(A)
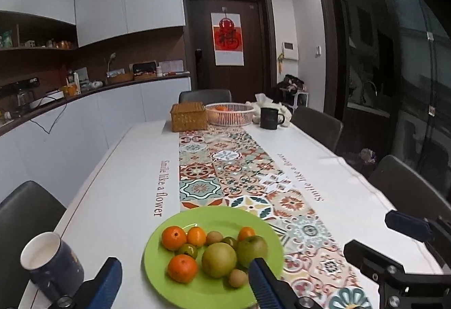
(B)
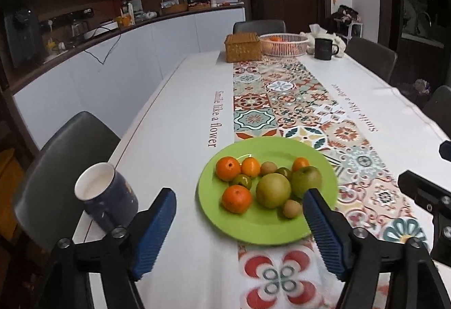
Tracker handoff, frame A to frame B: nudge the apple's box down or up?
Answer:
up
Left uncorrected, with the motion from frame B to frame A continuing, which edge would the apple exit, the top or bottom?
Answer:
bottom
